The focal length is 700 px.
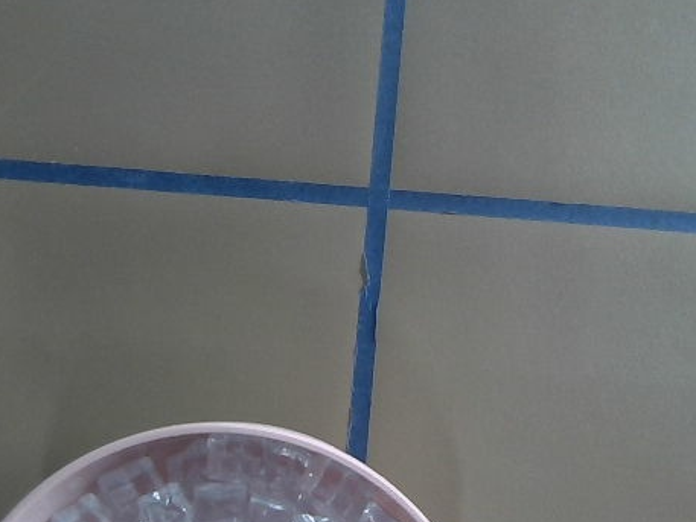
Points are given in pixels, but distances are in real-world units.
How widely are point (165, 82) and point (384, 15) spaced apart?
0.377ft

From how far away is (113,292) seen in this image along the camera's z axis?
351 mm

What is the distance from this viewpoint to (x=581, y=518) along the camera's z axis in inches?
13.93

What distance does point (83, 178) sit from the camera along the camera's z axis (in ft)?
1.152

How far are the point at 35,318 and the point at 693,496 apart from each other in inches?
13.48

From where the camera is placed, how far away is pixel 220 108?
35.3cm

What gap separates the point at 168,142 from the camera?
0.352 metres

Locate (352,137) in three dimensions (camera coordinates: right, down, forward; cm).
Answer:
(0.2, -6.2, 35.4)

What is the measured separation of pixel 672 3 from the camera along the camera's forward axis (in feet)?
1.176

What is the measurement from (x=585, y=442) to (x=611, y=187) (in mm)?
128

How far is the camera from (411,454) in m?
0.352

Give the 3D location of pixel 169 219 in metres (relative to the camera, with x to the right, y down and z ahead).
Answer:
(-0.089, -0.021, 0.352)

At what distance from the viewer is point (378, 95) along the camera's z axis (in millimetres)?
355

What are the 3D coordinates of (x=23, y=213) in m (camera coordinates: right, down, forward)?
(-0.163, -0.024, 0.350)

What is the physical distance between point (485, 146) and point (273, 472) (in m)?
0.187

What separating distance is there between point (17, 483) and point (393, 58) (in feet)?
0.933

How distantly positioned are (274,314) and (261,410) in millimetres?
49

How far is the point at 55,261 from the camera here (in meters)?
0.350
